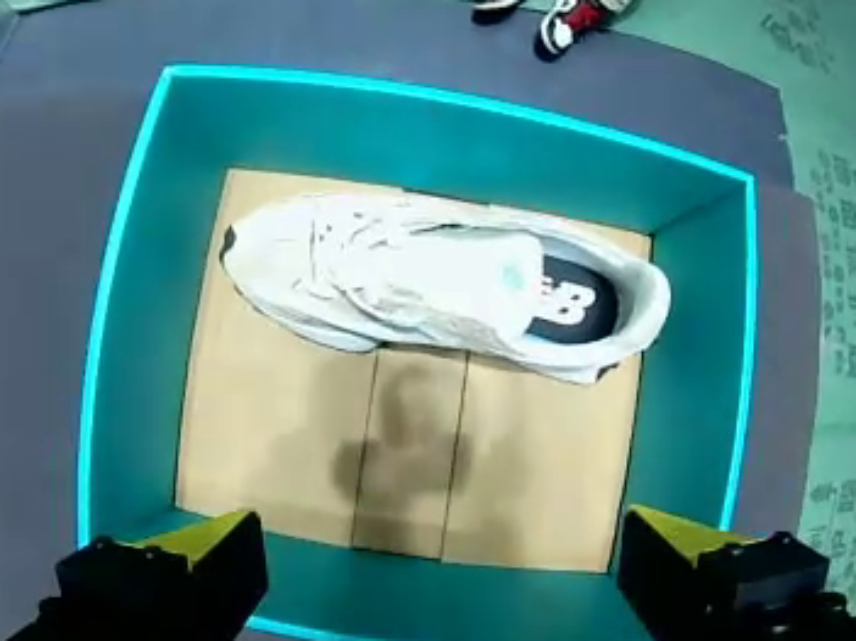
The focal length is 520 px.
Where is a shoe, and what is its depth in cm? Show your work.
Pixel: (445, 283)
Endpoints: (437, 347), (458, 200)
Size in the image = √((458 - 437)² + (347 - 200)²) = 148 px
True size ≈ 8.9 cm
Distance = focal length × true size / size in the image = 520 × 8.9 / 148 = 31.3 cm
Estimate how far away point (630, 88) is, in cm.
129.8
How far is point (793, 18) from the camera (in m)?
1.445
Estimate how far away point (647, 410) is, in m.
0.376
